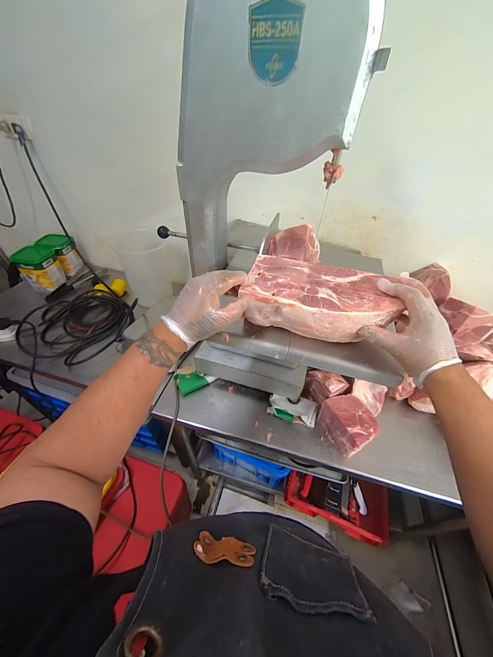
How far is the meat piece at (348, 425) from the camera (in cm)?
65.9
